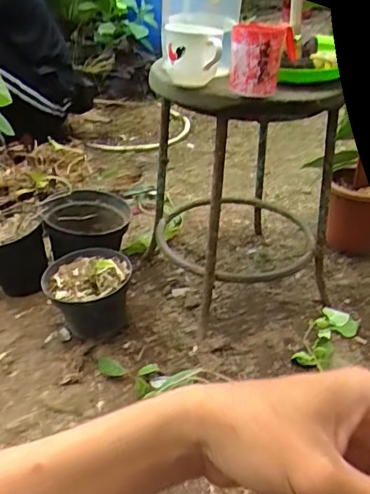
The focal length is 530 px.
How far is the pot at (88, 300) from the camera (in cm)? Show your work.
Endpoints: (88, 248), (88, 339)
Physical size ≈ 15.7 cm
Size in the image = 339 - 248 = 91 px
Distance = focal length · physical size / size in the image = 530 · 15.7 / 91 = 91.4 cm
